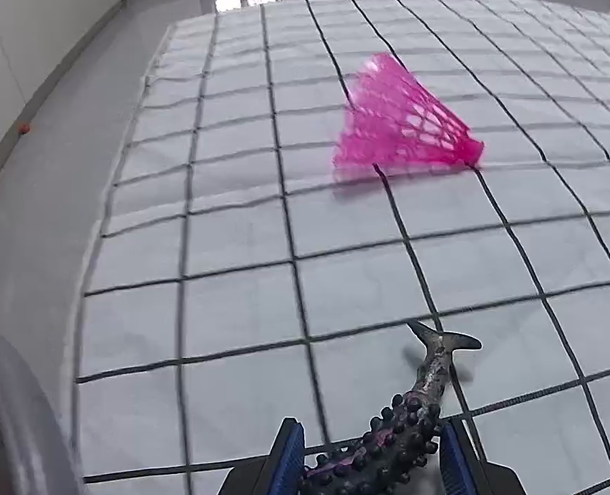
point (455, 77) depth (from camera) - 274 mm.
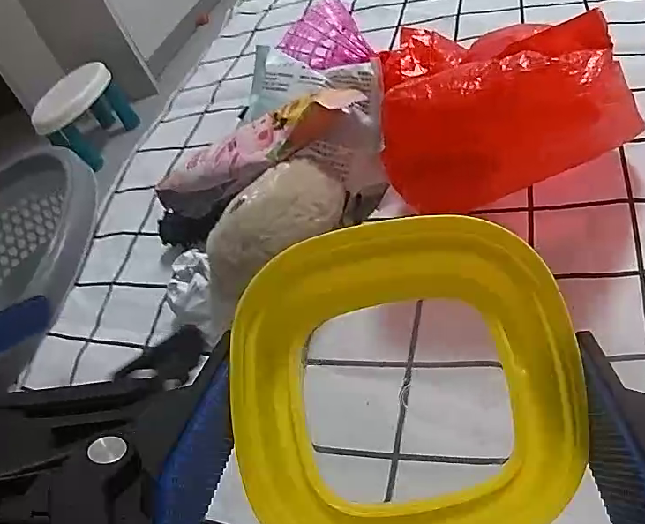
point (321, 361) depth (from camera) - 228 mm.
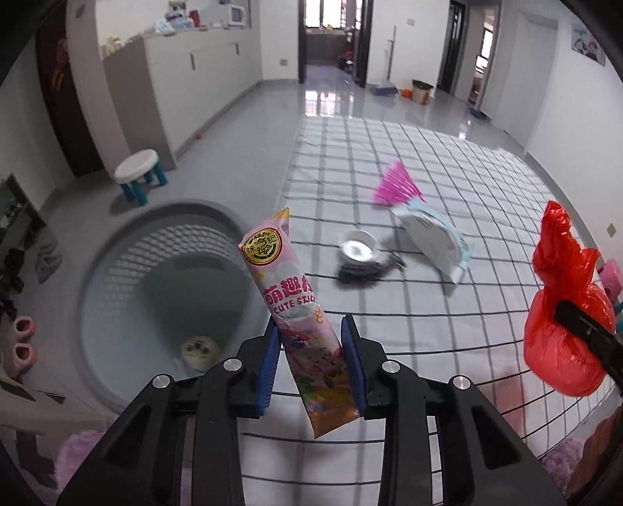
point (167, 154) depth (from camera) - 1076 mm.
